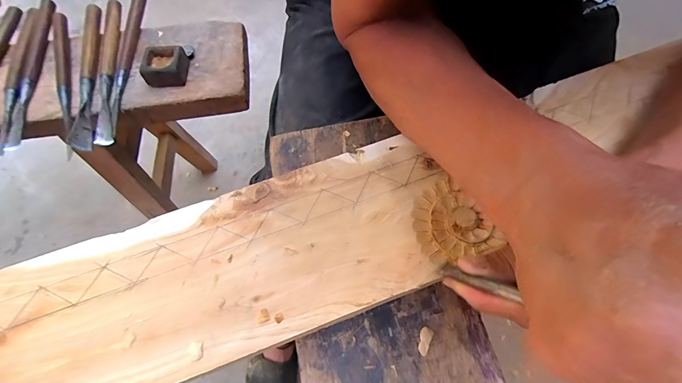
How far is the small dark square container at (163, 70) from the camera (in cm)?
42.5
